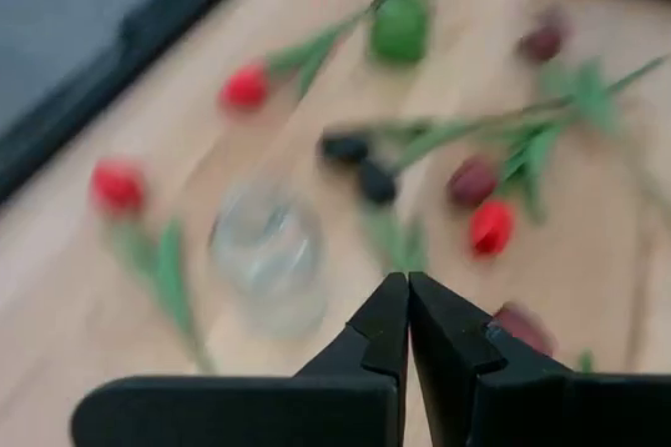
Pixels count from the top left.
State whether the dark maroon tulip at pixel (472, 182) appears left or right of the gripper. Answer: right
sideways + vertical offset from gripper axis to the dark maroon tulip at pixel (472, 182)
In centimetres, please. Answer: 7.6cm to the right; 2.5cm down
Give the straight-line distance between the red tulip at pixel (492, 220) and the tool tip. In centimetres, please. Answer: 22.1cm
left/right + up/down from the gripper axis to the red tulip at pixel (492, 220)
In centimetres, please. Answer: 8.6cm to the right; 4.7cm down
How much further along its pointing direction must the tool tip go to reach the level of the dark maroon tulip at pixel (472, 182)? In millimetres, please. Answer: 229mm
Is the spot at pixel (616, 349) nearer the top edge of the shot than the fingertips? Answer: no
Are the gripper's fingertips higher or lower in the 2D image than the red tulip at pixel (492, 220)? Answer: lower
